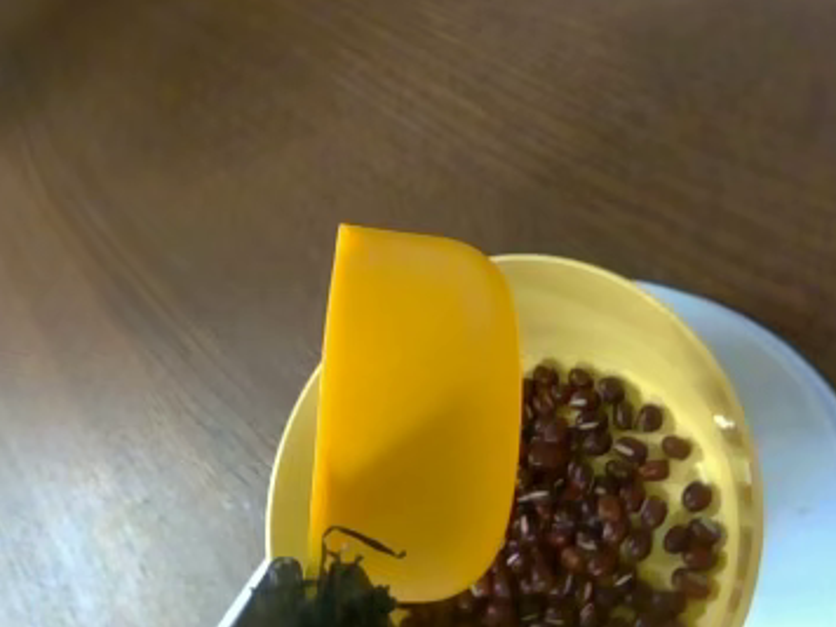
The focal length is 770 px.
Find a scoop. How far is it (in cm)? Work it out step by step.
Position in the image: (416, 407)
Endpoints: (406, 600), (431, 237)
Size in the image = √((431 - 406)² + (600 - 237)²) = 364 px
True size ≈ 6.0 cm
Depth = focal length × true size / size in the image = 770 × 6.0 / 364 = 12.7 cm
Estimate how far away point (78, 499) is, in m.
0.39
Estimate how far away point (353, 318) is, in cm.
12.1
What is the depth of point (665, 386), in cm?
18.8
